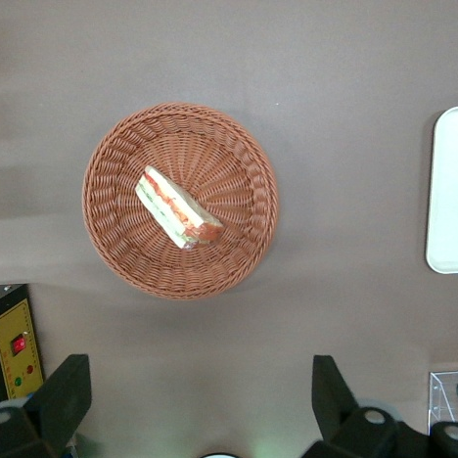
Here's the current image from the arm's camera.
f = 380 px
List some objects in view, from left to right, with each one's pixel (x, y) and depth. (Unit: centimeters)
- wrapped sandwich: [174, 209], 52.2 cm
- brown wicker basket: [203, 149], 59.0 cm

